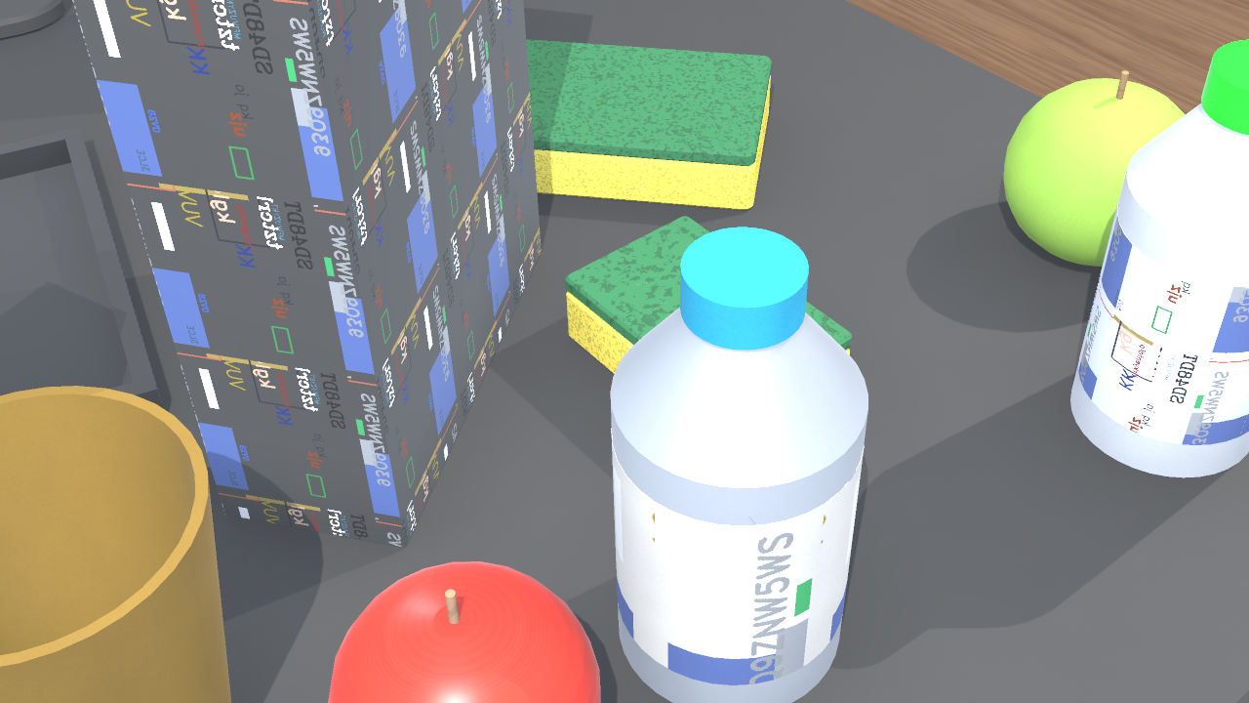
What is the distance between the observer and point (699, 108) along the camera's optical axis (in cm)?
59.5

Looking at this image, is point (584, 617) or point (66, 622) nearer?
point (66, 622)

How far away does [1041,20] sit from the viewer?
2.180 metres

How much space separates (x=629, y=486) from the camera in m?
0.379

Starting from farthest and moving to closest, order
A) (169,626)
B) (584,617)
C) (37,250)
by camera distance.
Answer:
(37,250) > (584,617) > (169,626)

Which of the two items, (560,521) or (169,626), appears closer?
(169,626)

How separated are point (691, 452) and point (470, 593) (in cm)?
6.7

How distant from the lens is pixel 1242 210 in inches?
16.49

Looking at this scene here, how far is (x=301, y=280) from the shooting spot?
399 mm

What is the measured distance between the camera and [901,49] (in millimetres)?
679

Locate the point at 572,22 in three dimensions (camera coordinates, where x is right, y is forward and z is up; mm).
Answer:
(-24, 701, 153)

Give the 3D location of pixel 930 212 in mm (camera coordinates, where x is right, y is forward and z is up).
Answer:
(120, 588, 54)

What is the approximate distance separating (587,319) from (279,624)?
147 mm

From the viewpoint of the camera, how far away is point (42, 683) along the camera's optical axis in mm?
323

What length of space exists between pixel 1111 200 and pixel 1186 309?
0.090 metres

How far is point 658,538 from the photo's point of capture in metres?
0.380

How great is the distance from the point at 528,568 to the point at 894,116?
0.283 meters
